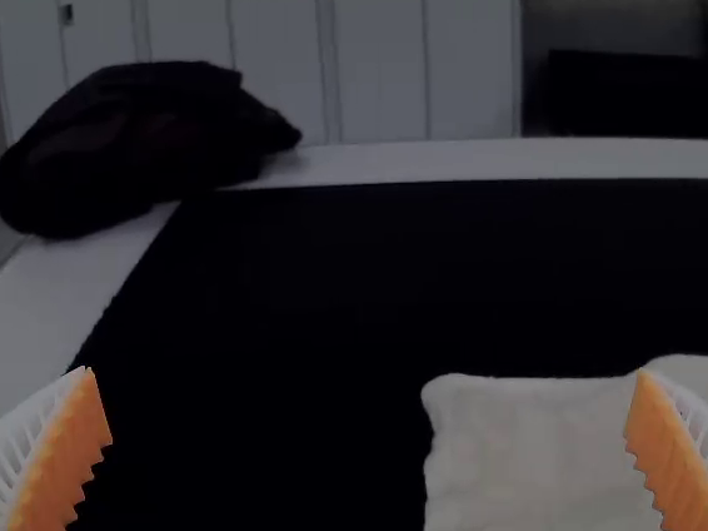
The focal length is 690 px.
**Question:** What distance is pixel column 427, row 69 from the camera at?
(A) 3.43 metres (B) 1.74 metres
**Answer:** A

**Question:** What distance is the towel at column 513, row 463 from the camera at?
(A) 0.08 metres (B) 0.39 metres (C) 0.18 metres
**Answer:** B

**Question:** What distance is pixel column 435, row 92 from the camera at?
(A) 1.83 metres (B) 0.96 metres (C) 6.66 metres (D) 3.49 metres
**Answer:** D

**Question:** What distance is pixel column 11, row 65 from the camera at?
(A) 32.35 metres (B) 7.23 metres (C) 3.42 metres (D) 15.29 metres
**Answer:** C

